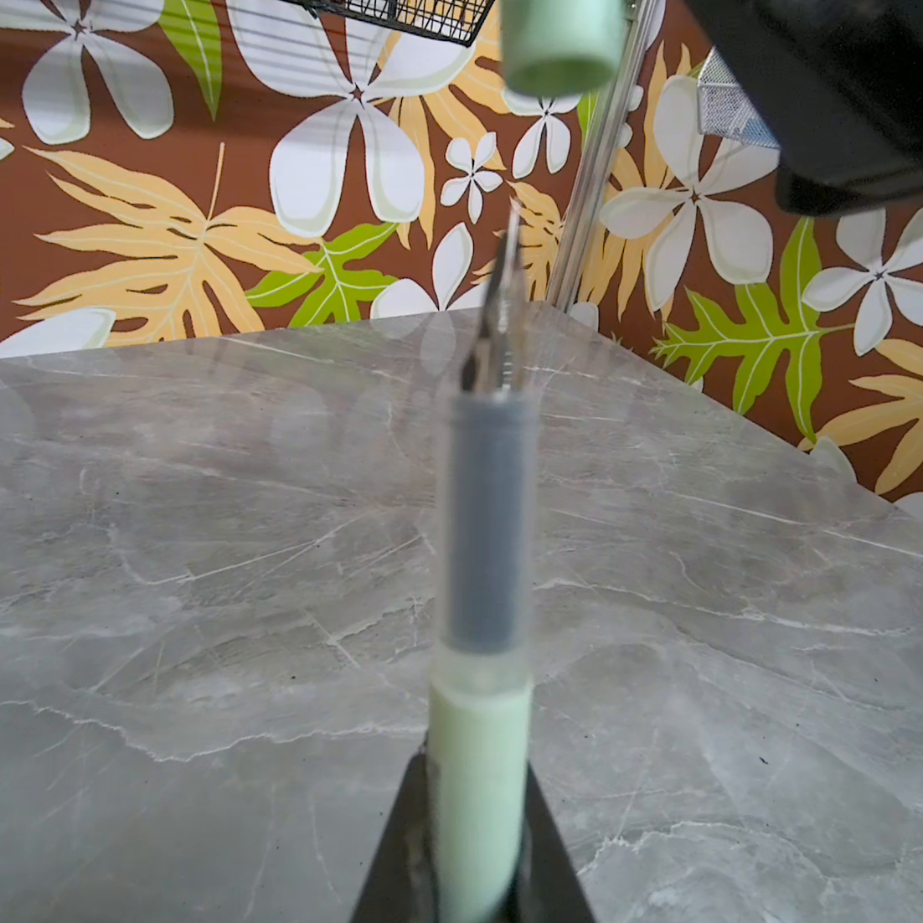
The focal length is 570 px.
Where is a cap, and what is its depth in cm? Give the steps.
Position in the image: (562, 35)
Opposite edges: (501, 37), (626, 37)
Apparent size = 626 - 501 = 125 px
Actual size ~ 1.3 cm
Distance from the camera = focal length * actual size / apparent size = 570 * 1.3 / 125 = 5.9 cm
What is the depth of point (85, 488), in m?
0.374
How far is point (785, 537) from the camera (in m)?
0.493
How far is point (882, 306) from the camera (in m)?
0.593
